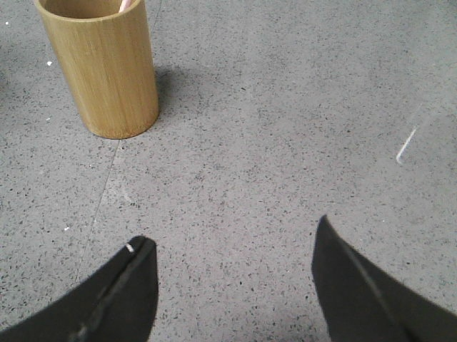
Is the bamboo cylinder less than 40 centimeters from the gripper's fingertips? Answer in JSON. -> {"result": true}
